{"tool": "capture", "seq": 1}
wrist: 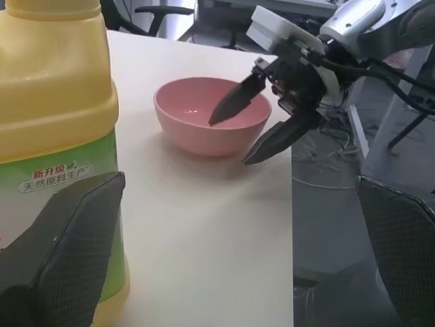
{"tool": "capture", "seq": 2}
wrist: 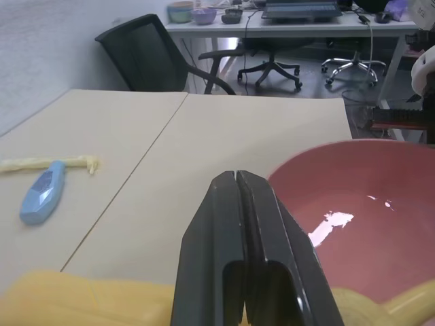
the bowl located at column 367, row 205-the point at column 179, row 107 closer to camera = bowl located at column 367, row 205
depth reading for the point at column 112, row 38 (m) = 0.887
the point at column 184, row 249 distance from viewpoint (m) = 0.066
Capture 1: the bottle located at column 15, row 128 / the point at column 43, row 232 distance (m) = 0.066
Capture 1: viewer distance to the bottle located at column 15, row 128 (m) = 0.115
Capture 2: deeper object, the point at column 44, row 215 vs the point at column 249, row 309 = point at column 44, row 215
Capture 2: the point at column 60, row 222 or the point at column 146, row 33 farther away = point at column 146, row 33
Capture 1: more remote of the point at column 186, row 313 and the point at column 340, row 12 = point at column 340, row 12
